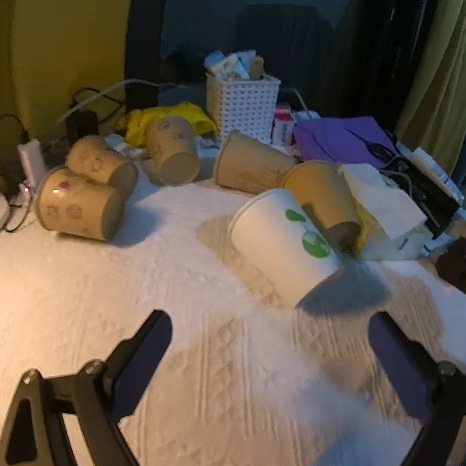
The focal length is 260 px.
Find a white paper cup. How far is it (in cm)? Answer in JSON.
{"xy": [271, 231], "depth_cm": 19.3}
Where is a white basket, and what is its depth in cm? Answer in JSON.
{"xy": [243, 106], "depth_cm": 35.2}
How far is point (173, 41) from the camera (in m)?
0.329
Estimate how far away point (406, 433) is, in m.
0.142
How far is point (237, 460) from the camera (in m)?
0.124
